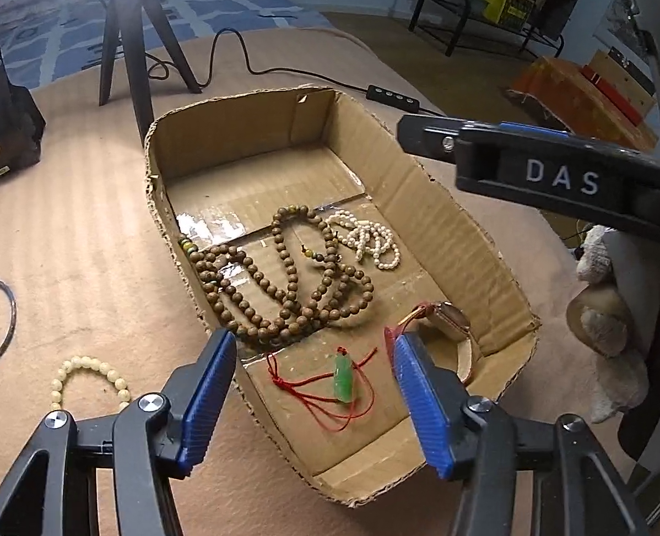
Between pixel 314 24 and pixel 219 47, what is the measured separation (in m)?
0.24

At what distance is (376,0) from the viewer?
60.57 inches

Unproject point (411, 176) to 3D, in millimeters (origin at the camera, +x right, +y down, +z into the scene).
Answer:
(62, -69, 246)

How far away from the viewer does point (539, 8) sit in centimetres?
144.3

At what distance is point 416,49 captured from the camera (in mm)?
1402

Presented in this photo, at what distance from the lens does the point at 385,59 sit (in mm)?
1248

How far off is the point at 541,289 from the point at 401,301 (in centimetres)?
16.7

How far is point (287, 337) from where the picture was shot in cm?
20.1

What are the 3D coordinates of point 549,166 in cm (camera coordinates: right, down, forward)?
(6.2, -2.8, 7.8)

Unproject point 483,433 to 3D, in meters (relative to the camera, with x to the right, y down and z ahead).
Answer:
(0.036, 0.038, 0.066)

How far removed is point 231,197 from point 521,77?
163.4cm

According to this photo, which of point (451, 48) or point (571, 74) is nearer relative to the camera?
point (571, 74)

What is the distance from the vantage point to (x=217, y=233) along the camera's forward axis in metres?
0.23

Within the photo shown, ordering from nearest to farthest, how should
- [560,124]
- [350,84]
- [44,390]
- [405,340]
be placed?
1. [405,340]
2. [44,390]
3. [350,84]
4. [560,124]

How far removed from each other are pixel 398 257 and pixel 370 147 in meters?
0.09

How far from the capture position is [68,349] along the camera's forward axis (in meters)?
0.17

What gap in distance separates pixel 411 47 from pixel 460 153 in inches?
68.42

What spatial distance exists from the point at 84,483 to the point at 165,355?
0.467ft

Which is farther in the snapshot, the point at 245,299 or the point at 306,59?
the point at 306,59

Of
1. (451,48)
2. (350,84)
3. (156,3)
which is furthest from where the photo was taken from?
(451,48)

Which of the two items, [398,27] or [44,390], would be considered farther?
[398,27]

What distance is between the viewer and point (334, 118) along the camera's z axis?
0.933ft

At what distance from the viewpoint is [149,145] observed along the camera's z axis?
0.19 m
